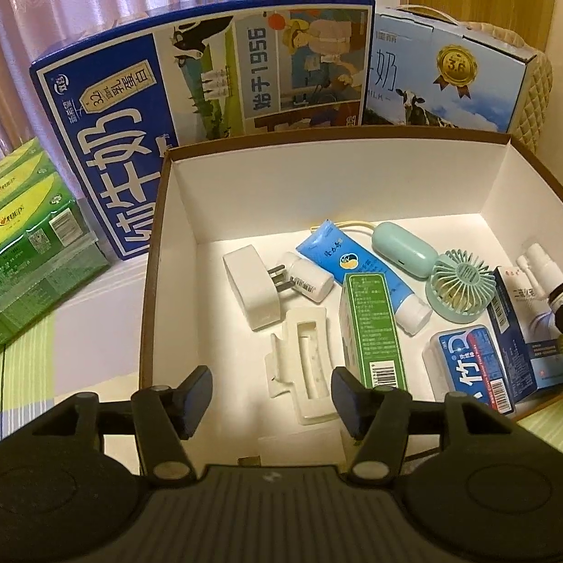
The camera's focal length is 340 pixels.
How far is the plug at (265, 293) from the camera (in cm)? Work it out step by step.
Real size ≈ 6.7 cm
Opposite edges: (244, 246), (278, 322)
Size in the image = √((278 - 244)² + (322 - 246)²) = 83 px
Depth = focal length · real size / size in the image = 340 · 6.7 / 83 = 27.4 cm
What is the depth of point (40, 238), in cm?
25.0
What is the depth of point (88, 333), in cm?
28.9
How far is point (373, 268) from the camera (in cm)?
29.7
